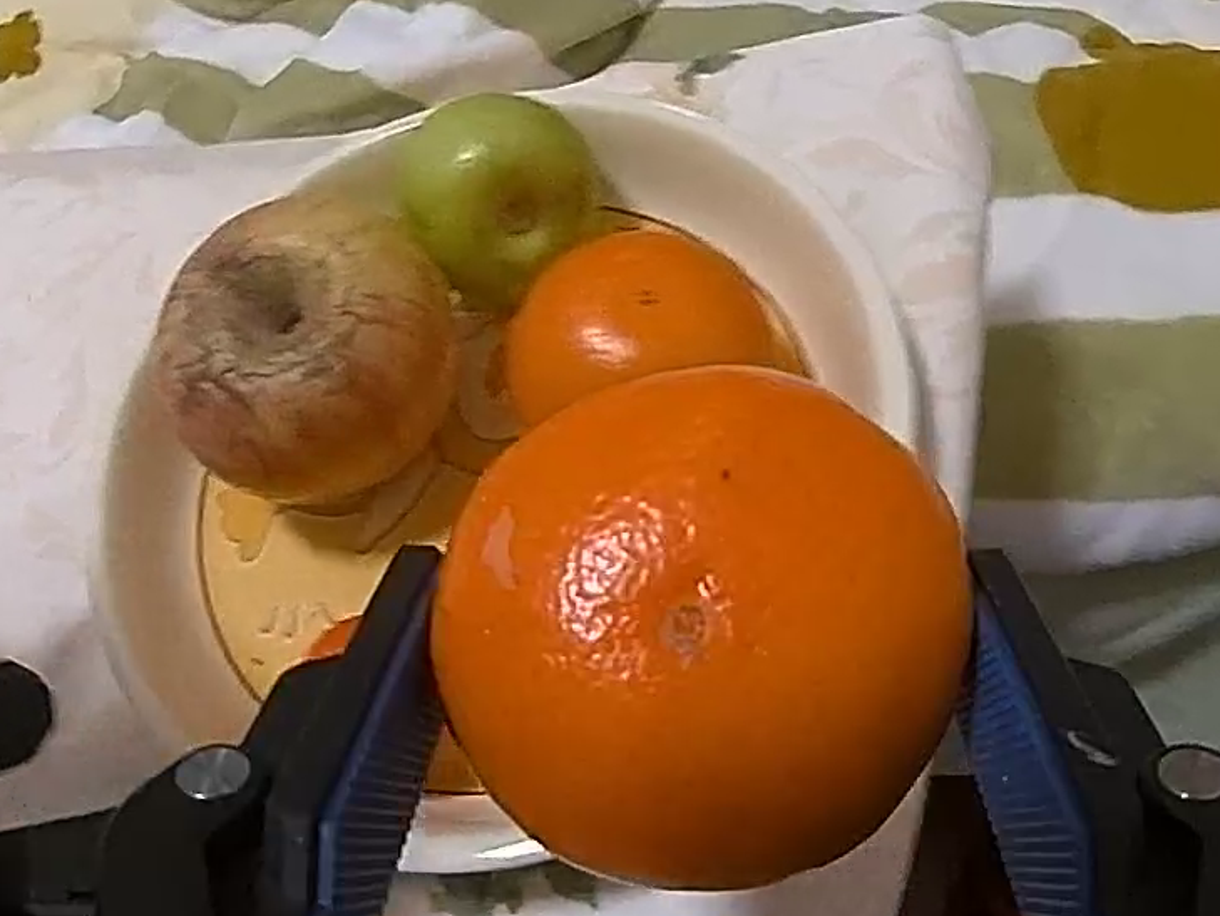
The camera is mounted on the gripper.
- Looking at the large orange at (707,593), how wide is it? I need it in cm.
- 5.4 cm
- Next: the green fruit at (492,178) or the large orange at (707,593), which is closer to the camera?
- The large orange
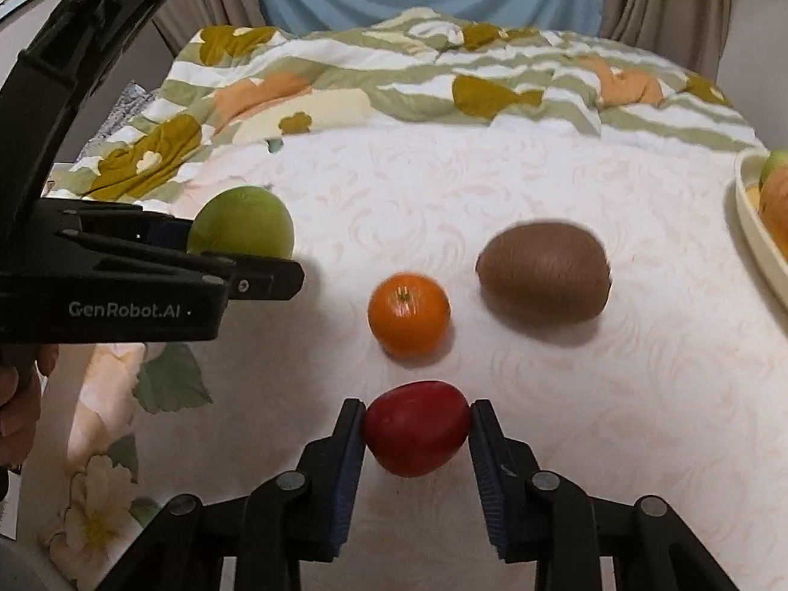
- Looking at the red tomato-like fruit at (415,424), how wide is it? I need it in cm.
- 3.4 cm
- Next: the large brownish fruit at (541,270) or the red tomato-like fruit at (415,424), which is closer to the camera?
- The red tomato-like fruit
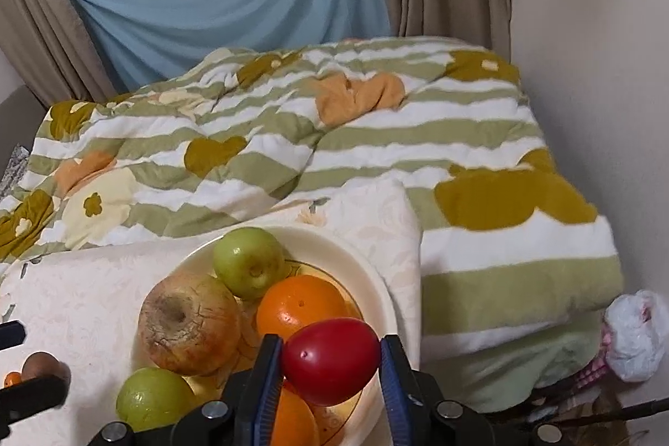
- Next: the striped flowered quilt at (194,153) or the orange at (301,300), which is closer to the camera?
- The orange
